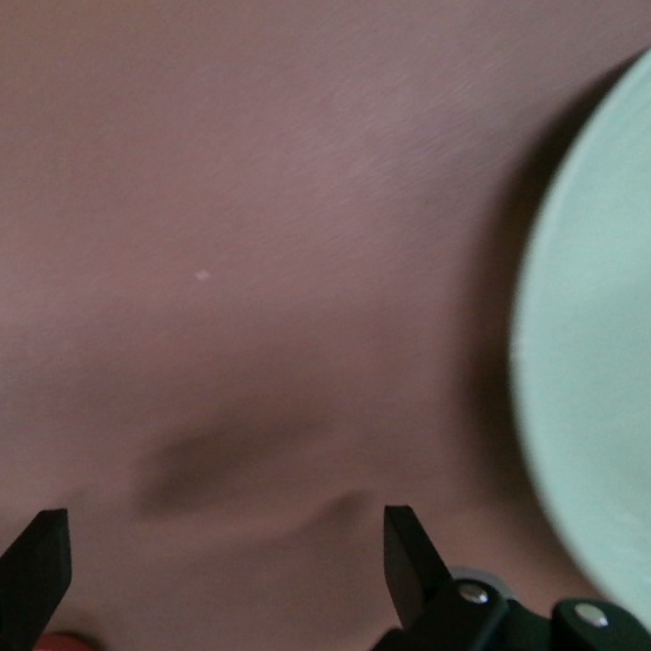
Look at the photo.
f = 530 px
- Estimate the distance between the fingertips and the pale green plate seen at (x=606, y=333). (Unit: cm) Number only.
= 12.7
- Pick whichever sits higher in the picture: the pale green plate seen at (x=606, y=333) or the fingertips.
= the pale green plate seen at (x=606, y=333)
